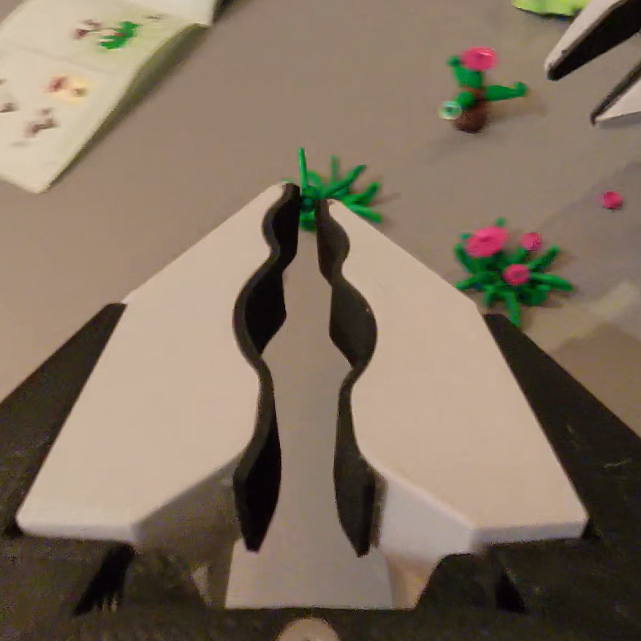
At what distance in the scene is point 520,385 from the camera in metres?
0.08

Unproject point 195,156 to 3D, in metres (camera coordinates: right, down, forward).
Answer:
(-0.060, -0.081, 0.274)

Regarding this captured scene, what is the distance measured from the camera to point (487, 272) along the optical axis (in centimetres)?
22.3

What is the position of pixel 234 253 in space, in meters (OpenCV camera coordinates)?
(-0.016, -0.013, 0.108)

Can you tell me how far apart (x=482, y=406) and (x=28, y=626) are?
5.6cm

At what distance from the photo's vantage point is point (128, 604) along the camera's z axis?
62mm

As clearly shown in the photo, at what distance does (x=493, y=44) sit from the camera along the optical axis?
0.30 m

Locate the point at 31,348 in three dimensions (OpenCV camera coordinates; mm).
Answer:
(-112, 8, 231)

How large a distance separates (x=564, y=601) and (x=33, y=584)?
5.3 cm

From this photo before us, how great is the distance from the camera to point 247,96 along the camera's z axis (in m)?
0.29

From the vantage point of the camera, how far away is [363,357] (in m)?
0.10

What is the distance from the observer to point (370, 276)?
0.10 meters

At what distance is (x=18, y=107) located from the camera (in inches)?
11.40

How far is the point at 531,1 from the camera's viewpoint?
0.30 m
